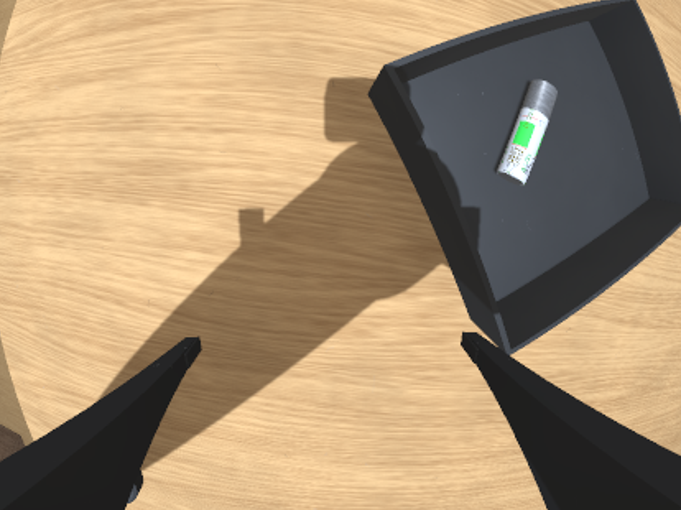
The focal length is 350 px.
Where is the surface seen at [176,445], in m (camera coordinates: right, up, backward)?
(-0.130, -0.152, -0.225)

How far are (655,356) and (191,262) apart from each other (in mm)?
427

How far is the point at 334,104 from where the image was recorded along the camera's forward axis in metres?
0.179

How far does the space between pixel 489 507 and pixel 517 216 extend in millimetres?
295

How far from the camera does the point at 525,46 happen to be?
17.1 centimetres

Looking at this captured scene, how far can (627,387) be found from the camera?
0.244m

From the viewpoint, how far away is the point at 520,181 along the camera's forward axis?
174 millimetres

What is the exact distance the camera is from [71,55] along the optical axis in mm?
156

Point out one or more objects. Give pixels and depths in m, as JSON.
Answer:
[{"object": "bin", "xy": [579, 175], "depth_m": 0.191}, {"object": "battery", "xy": [528, 132], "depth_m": 0.167}]

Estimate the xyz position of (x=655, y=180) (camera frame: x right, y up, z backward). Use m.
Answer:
(0.243, 0.058, -0.183)

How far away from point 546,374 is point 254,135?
26.9 cm

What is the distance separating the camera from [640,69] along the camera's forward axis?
5.82 inches

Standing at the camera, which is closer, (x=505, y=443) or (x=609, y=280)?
(x=609, y=280)

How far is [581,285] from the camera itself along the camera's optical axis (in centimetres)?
17.0

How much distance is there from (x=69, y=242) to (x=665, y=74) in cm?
41.3

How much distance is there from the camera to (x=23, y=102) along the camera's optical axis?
15.9 centimetres
